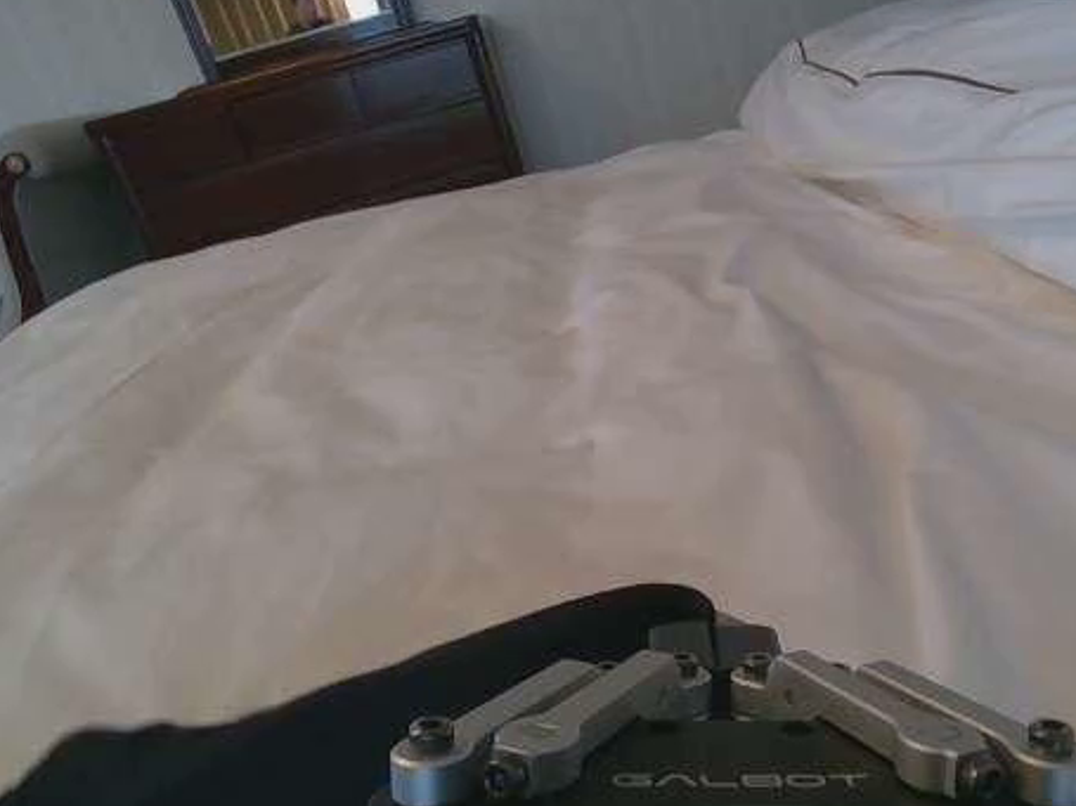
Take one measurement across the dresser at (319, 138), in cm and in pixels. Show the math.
Real span ≈ 108.8 cm
Opposite edges: (124, 187), (500, 93)
Apparent span = √((500 - 124)² + (187 - 93)²) = 388 px
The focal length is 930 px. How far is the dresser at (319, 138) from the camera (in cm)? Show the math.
Distance from the camera = focal length · real span / apparent span = 930 · 108.8 / 388 = 260.8 cm
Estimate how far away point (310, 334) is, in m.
0.749
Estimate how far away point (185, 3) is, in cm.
274.2
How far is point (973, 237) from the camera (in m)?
0.590
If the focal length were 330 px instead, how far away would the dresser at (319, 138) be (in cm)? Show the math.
Distance from the camera = focal length · real span / apparent span = 330 · 108.8 / 388 = 92.5 cm
